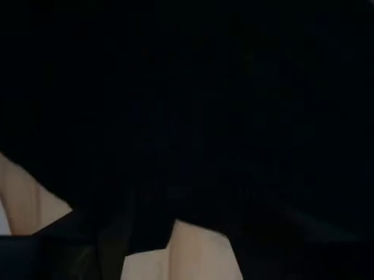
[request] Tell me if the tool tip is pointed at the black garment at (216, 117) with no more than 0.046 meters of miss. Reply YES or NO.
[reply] NO
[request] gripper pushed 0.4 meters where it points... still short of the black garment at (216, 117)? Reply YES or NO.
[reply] NO
